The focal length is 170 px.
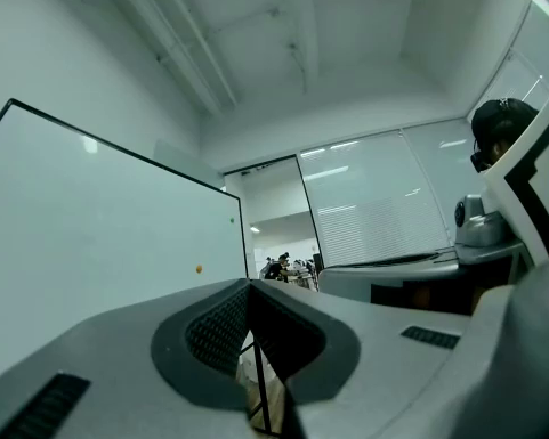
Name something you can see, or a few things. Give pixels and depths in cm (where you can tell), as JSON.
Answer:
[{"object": "whiteboard", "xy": [87, 249]}, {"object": "orange magnet", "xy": [199, 269], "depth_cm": 67.8}]

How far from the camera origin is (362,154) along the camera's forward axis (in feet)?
5.46

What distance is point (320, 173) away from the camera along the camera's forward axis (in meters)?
1.71

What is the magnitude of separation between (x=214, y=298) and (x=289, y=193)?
3.64 m

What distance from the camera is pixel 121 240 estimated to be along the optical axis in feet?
1.33

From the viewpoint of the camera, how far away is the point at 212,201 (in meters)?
0.85

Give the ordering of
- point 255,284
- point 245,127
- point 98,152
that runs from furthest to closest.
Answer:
point 245,127 → point 98,152 → point 255,284

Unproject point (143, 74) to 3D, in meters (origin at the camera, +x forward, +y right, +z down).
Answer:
(0.961, -1.178, -1.326)

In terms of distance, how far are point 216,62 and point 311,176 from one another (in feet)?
5.50

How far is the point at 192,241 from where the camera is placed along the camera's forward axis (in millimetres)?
678

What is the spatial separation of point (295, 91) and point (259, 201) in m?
2.35

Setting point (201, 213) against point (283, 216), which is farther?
point (283, 216)

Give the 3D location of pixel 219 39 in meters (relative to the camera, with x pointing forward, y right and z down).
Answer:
(1.245, -0.541, -2.017)

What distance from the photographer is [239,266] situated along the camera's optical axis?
94.1 cm

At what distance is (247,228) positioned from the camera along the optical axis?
359.6 cm

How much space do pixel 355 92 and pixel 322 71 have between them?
62.0 cm

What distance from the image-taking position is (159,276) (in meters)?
0.51

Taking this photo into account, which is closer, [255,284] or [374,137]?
[255,284]
